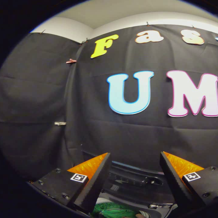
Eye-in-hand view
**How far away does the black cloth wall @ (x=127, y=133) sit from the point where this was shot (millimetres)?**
574

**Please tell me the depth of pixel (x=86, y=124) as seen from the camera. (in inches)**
30.0

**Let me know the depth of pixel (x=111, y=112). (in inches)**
25.5

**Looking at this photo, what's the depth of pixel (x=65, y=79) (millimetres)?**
901

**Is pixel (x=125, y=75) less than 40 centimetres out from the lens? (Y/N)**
N.

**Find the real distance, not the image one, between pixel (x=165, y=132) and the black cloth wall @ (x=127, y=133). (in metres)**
0.225

